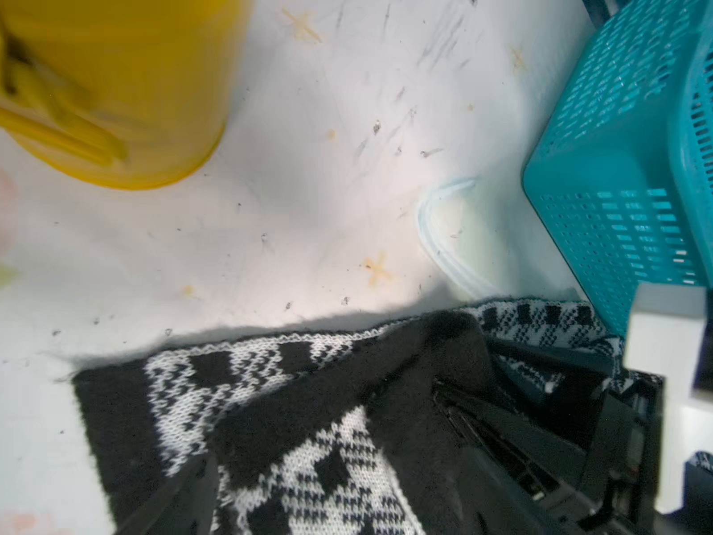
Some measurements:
Of the spot at pixel [669, 269] and the spot at pixel [435, 504], the camera is closer to the spot at pixel [435, 504].
The front-to-back separation from the spot at pixel [260, 124] back to the spot at pixel [364, 57] is 3.4 centimetres.
The camera sees the spot at pixel [312, 255] at a depth of 17.4 centimetres.
Measured in 3D, the distance from the spot at pixel [125, 343] to the spot at pixel [435, 504] is 20.3 centimetres.
As for the spot at pixel [338, 326] and the spot at pixel [125, 343], the farther away is the spot at pixel [338, 326].
